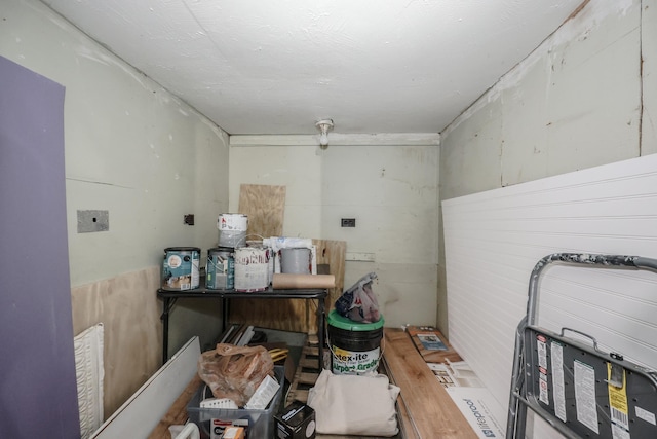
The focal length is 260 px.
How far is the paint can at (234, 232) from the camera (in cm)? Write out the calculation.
Opposite edges: (232, 213), (232, 248)
True size ~ 24.6 cm
Size in the image = 248 - 213 = 35 px
Depth = focal length * true size / size in the image = 260 * 24.6 / 35 = 182.7 cm
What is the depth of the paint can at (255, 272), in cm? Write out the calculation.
Opposite edges: (252, 246), (252, 291)
True size ~ 28.3 cm
Size in the image = 291 - 246 = 45 px
Depth = focal length * true size / size in the image = 260 * 28.3 / 45 = 163.5 cm
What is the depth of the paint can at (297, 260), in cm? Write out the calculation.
Opposite edges: (280, 261), (310, 261)
True size ~ 22.3 cm
Size in the image = 310 - 280 = 30 px
Depth = focal length * true size / size in the image = 260 * 22.3 / 30 = 193.3 cm
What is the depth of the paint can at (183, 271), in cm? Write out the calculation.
Opposite edges: (181, 246), (181, 290)
True size ~ 26.7 cm
Size in the image = 290 - 246 = 44 px
Depth = focal length * true size / size in the image = 260 * 26.7 / 44 = 157.8 cm
